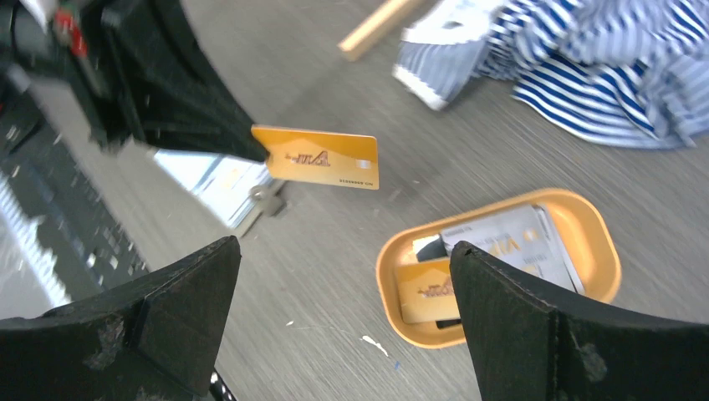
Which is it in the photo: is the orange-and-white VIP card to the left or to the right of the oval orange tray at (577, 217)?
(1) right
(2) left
(2)
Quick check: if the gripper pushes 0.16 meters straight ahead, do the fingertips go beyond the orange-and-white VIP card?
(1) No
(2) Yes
(2)
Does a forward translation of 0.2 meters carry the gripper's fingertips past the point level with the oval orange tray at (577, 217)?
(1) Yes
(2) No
(1)
